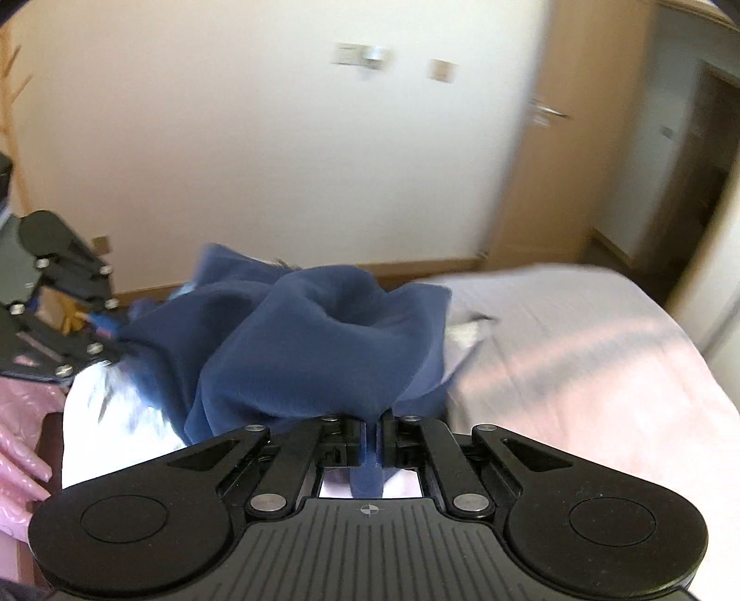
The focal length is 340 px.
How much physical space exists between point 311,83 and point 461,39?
2.175 ft

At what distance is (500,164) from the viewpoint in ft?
5.094

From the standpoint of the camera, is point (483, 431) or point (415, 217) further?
point (415, 217)

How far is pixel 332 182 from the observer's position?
137.1 cm

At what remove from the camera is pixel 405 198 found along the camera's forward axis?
154.3 centimetres

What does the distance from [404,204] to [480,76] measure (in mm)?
722

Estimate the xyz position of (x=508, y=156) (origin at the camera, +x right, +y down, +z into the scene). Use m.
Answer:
(0.687, -0.851, 1.531)

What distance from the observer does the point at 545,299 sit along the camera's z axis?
68.6 centimetres

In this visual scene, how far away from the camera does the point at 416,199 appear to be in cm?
156.8

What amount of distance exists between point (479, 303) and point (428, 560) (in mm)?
670

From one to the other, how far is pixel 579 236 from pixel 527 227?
48.0cm

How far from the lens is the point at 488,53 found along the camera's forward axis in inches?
43.53

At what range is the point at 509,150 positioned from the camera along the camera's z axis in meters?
1.502

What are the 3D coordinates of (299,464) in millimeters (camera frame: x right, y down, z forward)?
(-17, 32, 73)

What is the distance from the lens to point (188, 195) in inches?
46.14

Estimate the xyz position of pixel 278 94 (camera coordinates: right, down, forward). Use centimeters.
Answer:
(-35.4, -84.2, 103.4)

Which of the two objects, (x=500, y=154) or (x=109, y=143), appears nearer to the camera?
(x=109, y=143)

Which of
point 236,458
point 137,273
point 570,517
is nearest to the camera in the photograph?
point 570,517

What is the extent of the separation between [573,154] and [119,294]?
7.858ft

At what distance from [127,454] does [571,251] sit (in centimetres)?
239.1

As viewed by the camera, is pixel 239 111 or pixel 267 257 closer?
pixel 239 111

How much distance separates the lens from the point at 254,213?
4.403ft

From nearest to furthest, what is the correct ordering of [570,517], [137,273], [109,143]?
[570,517], [109,143], [137,273]
